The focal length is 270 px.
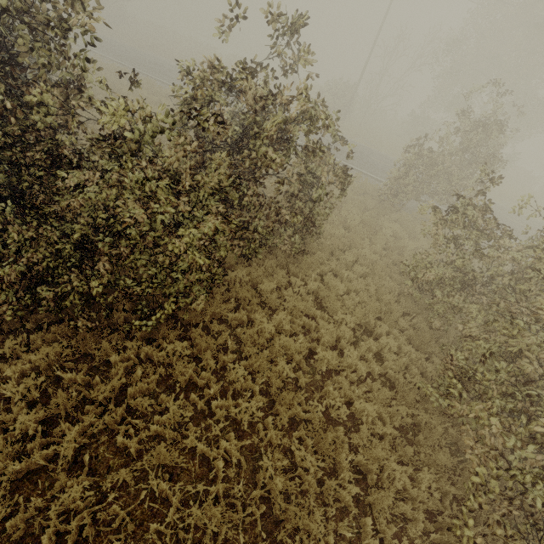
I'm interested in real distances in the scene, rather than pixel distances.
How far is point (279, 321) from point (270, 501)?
11.7 feet

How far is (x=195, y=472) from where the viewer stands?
14.5 feet

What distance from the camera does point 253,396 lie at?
5746 mm

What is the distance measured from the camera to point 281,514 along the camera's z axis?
4348 millimetres

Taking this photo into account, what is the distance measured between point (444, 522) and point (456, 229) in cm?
623

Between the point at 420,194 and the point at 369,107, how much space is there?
1868 centimetres

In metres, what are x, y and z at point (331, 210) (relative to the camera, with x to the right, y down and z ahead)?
(1.78, -1.86, 8.20)

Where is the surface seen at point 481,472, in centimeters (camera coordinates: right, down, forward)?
(320, 306, 416)

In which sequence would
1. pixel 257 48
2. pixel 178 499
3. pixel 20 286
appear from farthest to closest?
pixel 257 48 → pixel 20 286 → pixel 178 499

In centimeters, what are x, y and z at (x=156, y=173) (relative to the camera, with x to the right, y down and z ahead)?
(-172, -147, 406)

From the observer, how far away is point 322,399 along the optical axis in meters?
5.95

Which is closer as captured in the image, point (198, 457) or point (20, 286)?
point (198, 457)

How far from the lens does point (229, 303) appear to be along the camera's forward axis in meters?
7.20

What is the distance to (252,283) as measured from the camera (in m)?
7.91

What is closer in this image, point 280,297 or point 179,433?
point 179,433

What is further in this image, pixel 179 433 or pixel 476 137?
pixel 476 137

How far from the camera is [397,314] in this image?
7.90 m

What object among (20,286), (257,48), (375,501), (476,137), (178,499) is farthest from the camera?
(257,48)

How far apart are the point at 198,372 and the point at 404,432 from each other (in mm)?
4703

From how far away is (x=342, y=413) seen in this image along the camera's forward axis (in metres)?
5.61

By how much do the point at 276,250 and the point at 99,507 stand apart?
7074 millimetres

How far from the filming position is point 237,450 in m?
4.96

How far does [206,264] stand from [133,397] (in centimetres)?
282
